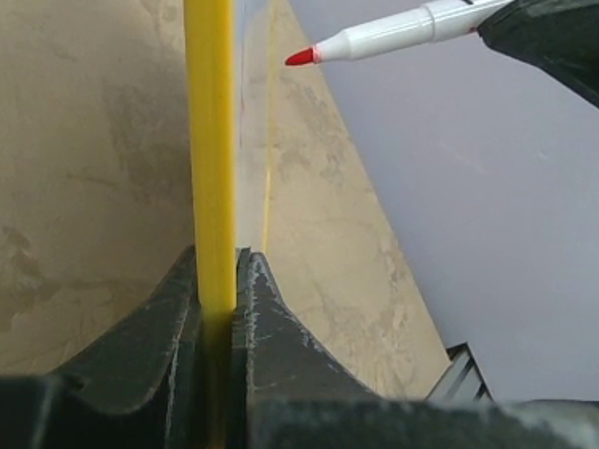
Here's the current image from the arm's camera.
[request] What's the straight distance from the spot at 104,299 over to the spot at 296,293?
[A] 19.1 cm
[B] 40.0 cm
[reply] [A]
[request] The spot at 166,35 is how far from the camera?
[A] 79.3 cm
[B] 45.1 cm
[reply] [B]
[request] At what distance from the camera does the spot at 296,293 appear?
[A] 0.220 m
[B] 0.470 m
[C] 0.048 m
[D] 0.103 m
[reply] [B]
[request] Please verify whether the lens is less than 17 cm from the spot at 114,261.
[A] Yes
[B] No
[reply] [B]
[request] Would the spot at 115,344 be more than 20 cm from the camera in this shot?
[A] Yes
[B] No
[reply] [B]
